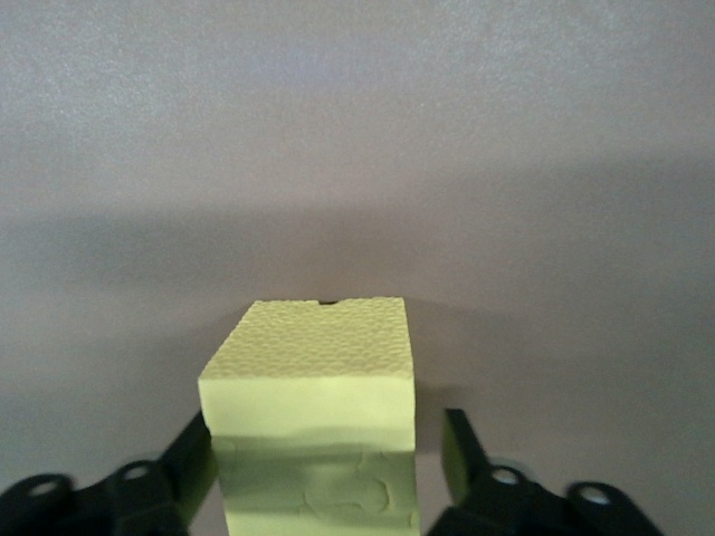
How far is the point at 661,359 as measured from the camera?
17.1 cm

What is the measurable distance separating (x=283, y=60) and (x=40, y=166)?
0.319 ft

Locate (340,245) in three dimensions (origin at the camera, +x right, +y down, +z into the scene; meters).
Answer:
(-0.008, -0.010, 0.161)

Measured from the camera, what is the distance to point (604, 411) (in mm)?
179

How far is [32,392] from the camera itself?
0.187 meters

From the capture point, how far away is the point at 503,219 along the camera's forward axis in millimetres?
156

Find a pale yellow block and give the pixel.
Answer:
[311, 408]

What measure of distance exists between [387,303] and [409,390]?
52 mm

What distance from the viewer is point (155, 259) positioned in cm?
16.6

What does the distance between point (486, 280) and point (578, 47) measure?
83 millimetres

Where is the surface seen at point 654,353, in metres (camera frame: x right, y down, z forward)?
(0.116, 0.032, 0.170)

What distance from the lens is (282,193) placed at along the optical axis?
0.156 m

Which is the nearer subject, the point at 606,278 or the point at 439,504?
the point at 606,278

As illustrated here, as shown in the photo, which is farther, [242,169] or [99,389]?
[99,389]

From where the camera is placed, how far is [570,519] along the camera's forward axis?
99 mm

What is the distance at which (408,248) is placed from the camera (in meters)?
0.160

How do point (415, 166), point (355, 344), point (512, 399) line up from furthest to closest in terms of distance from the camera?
point (512, 399), point (415, 166), point (355, 344)

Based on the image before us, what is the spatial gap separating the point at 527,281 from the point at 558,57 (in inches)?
3.03
